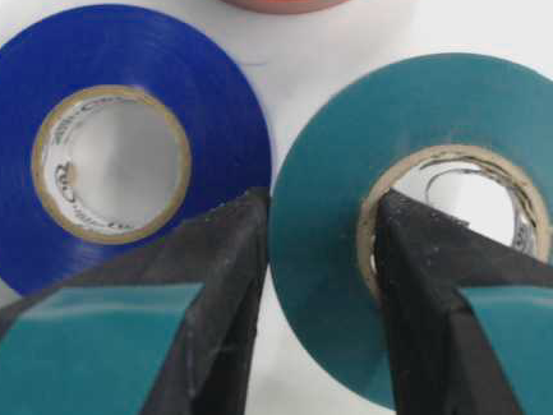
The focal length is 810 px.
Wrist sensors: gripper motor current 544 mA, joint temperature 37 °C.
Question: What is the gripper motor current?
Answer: 544 mA

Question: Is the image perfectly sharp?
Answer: No, it looks somewhat soft and blurry.

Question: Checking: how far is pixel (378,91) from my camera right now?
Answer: 150 millimetres.

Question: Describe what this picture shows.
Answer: A gripper with dark fingers is positioned over a teal roll of tape, with a dark blue roll beside it and part of a reddish-orange object at the top edge.

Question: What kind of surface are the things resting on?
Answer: A plain white surface.

